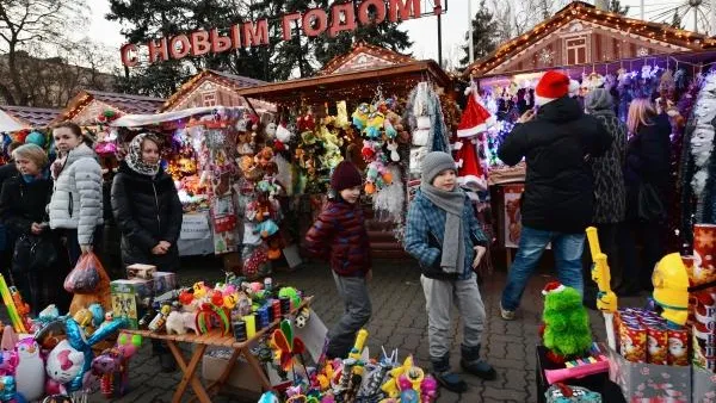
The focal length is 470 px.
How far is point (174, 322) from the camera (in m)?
2.518
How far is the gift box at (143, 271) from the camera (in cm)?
299.0
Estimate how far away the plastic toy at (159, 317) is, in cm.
258.2
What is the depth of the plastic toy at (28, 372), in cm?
243.4
